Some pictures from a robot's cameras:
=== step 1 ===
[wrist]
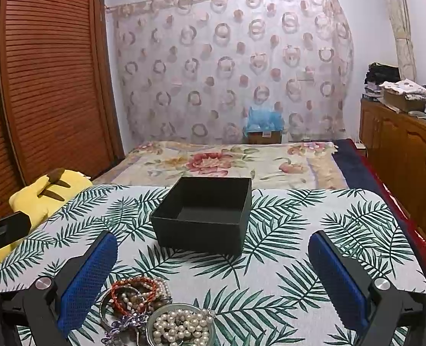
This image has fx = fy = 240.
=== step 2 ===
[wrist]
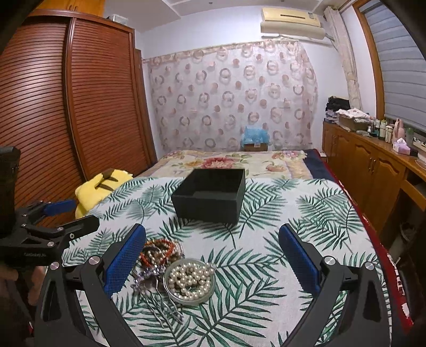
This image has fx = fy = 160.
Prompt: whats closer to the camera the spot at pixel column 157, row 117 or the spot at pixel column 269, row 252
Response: the spot at pixel column 269, row 252

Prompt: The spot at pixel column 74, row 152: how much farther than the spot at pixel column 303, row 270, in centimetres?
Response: 65.1 centimeters

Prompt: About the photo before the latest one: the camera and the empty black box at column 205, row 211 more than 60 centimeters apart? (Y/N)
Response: N

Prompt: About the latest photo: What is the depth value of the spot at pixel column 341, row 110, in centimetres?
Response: 125.0 centimeters

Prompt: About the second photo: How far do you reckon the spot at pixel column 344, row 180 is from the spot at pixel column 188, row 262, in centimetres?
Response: 181.4 centimeters

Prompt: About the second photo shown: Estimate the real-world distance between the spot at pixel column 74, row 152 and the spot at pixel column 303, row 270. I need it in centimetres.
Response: 110.7 centimeters

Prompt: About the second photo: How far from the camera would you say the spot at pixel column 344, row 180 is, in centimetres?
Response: 131.8 centimeters

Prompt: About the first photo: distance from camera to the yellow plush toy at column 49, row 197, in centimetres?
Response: 66.8 centimeters

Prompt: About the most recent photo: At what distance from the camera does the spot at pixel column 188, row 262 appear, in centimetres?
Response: 21.3 centimeters

